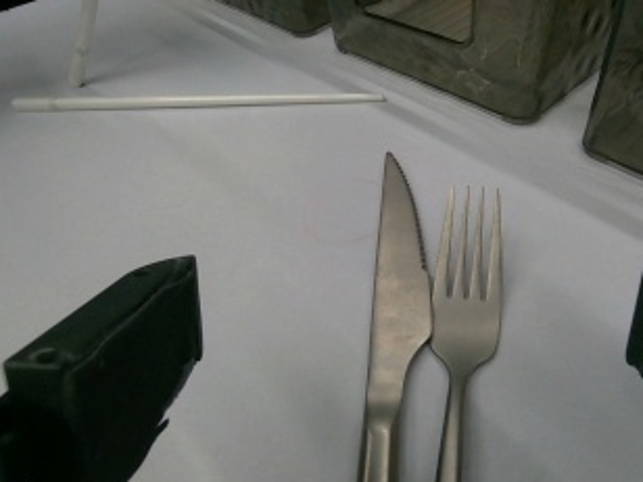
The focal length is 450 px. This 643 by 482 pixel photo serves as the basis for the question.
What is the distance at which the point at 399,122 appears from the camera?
0.229m

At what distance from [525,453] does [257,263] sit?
0.116 metres

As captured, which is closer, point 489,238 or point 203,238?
point 489,238

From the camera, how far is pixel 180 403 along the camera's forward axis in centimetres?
15.4

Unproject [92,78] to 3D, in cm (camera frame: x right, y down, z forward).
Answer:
(-15.9, -11.4, 33.2)

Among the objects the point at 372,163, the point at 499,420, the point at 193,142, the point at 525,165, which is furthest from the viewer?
the point at 193,142

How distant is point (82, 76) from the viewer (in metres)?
0.330

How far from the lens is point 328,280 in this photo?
17.4 centimetres

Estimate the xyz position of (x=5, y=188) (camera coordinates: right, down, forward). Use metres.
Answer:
(-0.169, -0.028, 0.260)

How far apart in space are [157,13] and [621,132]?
37.3 cm

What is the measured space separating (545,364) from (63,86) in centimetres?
34.9

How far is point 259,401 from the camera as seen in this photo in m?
0.148

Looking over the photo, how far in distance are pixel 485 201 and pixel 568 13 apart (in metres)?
0.086

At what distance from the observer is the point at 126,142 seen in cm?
26.7

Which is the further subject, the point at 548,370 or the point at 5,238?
the point at 5,238

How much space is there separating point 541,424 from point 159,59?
12.98 inches

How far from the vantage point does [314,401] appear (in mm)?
144

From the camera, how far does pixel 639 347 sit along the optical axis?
0.077m

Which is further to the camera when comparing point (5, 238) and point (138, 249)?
point (5, 238)

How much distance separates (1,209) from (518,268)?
253mm

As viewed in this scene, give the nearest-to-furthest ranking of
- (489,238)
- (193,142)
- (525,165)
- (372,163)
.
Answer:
(489,238)
(525,165)
(372,163)
(193,142)

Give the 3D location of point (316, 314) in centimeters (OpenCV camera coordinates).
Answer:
(-0.1, 2.6, 16.5)

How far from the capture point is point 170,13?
1.279 feet
